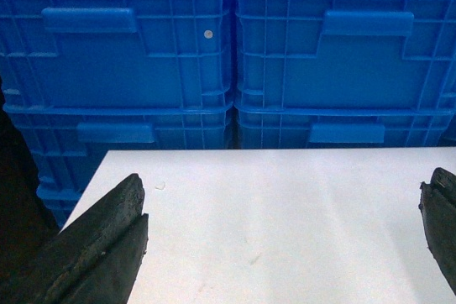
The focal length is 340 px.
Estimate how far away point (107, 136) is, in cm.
46.4
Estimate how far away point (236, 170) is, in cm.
44.0
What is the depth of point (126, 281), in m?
0.092
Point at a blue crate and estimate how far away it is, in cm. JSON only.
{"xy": [338, 47], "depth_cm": 41.9}
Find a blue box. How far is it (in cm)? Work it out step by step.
Pixel: (289, 128)
Edge pixels: (237, 127), (443, 131)
Size in pixels = √((443 − 237)² + (131 − 127)²) = 206 px
Physical size ≈ 29.9 cm
Distance = focal length × physical size ÷ size in pixels = 340 × 29.9 ÷ 206 = 49.3 cm
